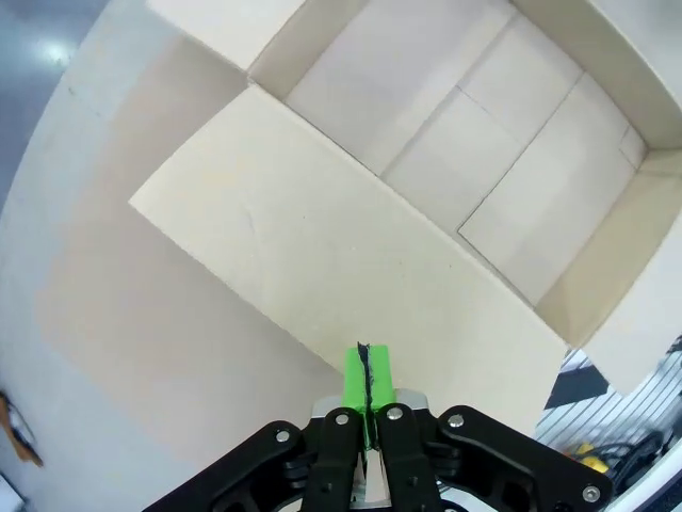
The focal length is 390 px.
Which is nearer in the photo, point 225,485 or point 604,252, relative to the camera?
point 225,485

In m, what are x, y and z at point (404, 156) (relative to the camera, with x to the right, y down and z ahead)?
(0.065, -0.102, 0.367)

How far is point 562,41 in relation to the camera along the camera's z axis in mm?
312

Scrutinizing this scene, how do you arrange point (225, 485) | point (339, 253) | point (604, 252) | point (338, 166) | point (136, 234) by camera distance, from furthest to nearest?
1. point (136, 234)
2. point (604, 252)
3. point (338, 166)
4. point (339, 253)
5. point (225, 485)

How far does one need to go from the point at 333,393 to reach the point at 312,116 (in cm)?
30.2

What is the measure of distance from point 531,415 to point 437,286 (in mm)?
133

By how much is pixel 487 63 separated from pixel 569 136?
11.6 centimetres

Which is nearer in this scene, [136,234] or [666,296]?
[666,296]

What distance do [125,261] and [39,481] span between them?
64.7 cm

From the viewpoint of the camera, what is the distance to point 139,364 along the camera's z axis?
1.468 feet

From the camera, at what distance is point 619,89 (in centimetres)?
29.9

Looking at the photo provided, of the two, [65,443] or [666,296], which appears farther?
[65,443]

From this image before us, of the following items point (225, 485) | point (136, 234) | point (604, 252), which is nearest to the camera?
point (225, 485)

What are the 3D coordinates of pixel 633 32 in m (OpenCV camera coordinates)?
(0.265, -0.204, 0.226)

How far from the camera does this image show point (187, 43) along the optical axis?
36.1 cm

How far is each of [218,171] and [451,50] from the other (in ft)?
0.87

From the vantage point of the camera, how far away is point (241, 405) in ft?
1.46

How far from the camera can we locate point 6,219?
429 millimetres

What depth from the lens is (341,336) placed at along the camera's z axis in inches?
9.18

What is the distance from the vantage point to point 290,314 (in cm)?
22.7

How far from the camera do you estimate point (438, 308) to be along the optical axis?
0.860 ft

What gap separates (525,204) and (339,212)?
0.22 m

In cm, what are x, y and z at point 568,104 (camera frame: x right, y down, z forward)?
(24.5, -16.6, 33.7)
